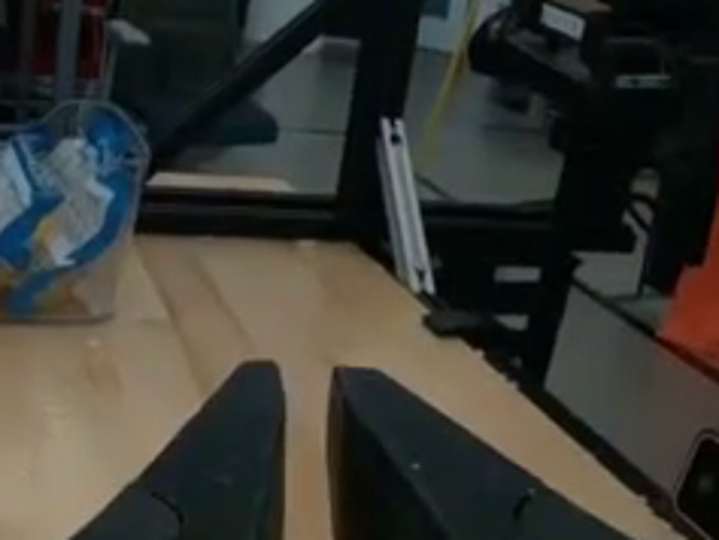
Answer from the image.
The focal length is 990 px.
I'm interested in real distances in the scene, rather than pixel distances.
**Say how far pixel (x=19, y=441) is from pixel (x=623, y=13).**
Looks like 0.559m.

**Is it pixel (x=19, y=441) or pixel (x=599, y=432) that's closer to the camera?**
Pixel (x=19, y=441), it seems.

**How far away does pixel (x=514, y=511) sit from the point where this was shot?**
I'd say 0.073m.

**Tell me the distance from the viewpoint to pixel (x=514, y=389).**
Around 0.622m.

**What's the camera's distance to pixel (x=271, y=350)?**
Approximately 0.606m.

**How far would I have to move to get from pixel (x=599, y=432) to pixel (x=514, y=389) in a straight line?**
About 0.057m, straight-line.

